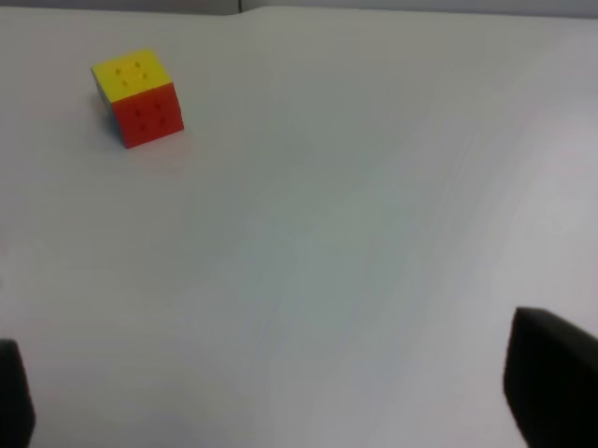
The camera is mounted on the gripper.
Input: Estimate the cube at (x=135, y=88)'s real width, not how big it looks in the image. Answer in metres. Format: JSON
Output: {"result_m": 0.053}
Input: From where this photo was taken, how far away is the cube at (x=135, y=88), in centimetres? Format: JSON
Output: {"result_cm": 45.6}
